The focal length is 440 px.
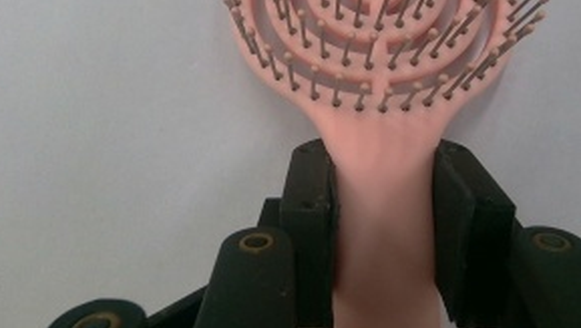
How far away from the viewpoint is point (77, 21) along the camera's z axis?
0.126m

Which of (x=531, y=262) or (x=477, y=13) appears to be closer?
(x=531, y=262)

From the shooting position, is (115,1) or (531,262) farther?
(115,1)

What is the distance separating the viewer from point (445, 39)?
0.083m

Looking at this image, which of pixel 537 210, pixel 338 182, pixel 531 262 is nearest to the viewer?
pixel 531 262

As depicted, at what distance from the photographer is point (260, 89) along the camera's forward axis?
0.387ft

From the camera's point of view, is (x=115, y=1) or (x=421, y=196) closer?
(x=421, y=196)

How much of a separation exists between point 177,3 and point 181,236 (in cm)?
6.3

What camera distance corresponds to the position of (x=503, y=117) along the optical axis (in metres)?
0.110

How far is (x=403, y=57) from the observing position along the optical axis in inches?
3.31

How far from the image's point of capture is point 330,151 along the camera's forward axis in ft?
0.278

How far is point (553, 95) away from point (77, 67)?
12.8 centimetres

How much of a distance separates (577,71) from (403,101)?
0.205 ft

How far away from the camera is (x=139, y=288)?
4.57 inches

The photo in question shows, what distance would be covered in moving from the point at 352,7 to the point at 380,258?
0.050 m

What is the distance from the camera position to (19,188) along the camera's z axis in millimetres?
123

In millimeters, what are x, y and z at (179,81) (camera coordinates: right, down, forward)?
(-29, -22, 121)

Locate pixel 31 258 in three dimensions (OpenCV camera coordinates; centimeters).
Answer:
(-6.7, 2.5, 12.0)

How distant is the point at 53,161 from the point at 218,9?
6.0 centimetres

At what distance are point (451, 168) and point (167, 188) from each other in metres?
0.074

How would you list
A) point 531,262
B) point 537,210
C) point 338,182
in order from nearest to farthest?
1. point 531,262
2. point 338,182
3. point 537,210

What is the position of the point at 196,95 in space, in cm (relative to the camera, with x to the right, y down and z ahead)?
(-2.5, -1.8, 12.0)

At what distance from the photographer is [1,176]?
0.407ft
